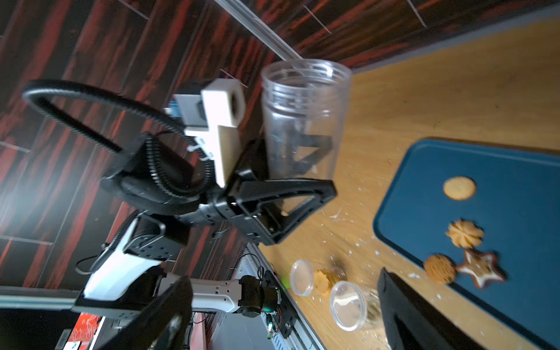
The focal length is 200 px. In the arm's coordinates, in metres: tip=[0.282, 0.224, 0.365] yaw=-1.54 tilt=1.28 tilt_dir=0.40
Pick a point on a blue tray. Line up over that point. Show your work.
Blue tray: at (512, 207)
Spot straight below the gripper: (483, 316)
Gap right in the picture ≈ 0.093 m
Gap up in the picture ≈ 0.120 m
Picture right, in the arm's axes = (cos(yaw), sin(yaw)) = (cos(-1.54), sin(-1.54)) = (0.031, -1.000)
Picture up, in the arm's axes = (-sin(yaw), cos(yaw)) = (1.000, 0.031)
Move = gap right × picture right + gap up × picture up = 0.093 × (0.031, -1.000) + 0.120 × (1.000, 0.031) = (0.123, -0.089) m
Goal = tip + move = (0.282, 0.224) + (0.123, -0.089) = (0.405, 0.135) m
Distance to move = √(0.123² + (-0.089)²) = 0.152 m
Lined up to begin with (within 0.02 m)? 0.152 ≥ 0.02, so no
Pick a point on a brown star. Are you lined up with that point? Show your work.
Brown star: at (479, 265)
Spot straight below the gripper: (483, 316)
Gap right in the picture ≈ 0.027 m (as if seen from straight overhead; perspective puts the point's pixel left of the landing spot)
Gap up in the picture ≈ 0.055 m
Picture right, in the arm's axes = (cos(yaw), sin(yaw)) = (cos(-1.54), sin(-1.54)) = (0.031, -1.000)
Picture up, in the arm's axes = (-sin(yaw), cos(yaw)) = (1.000, 0.031)
Move = gap right × picture right + gap up × picture up = 0.027 × (0.031, -1.000) + 0.055 × (1.000, 0.031) = (0.056, -0.025) m
Goal = tip + move = (0.282, 0.224) + (0.056, -0.025) = (0.338, 0.199) m
Distance to move = √(0.056² + (-0.025)²) = 0.061 m
Lined up (within 0.02 m)? 0.061 ≥ 0.02, so no
